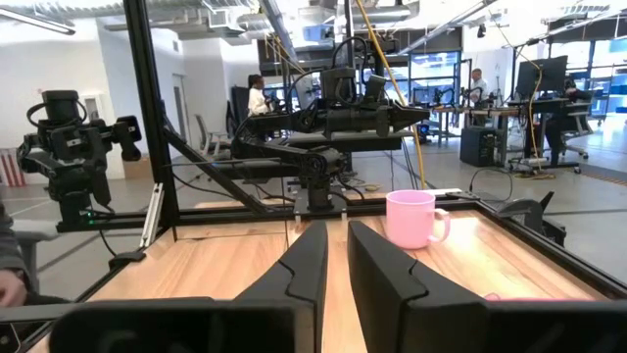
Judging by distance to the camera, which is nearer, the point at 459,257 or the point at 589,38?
the point at 459,257

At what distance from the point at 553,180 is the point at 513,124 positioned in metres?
1.042

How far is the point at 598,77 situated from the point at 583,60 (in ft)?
1.132

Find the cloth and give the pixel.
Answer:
(492, 297)

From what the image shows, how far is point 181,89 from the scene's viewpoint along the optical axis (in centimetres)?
540.2

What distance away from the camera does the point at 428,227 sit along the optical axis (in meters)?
0.580

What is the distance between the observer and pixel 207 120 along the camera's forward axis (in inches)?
216.30

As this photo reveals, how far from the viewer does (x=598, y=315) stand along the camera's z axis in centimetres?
3.6

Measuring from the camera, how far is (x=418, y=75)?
5.352m

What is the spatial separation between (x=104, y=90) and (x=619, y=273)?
6.034 meters

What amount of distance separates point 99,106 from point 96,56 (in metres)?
0.719

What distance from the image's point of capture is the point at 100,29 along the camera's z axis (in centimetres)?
459.0

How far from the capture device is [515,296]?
0.422m

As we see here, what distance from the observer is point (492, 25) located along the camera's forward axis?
16.597 ft

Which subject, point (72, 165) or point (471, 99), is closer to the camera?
point (72, 165)

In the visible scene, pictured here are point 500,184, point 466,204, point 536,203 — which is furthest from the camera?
point 500,184

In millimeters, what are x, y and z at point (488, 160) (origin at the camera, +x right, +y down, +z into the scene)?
(2578, -270, 4582)

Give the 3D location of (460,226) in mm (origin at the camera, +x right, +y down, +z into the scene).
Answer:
(314, 100, 660)
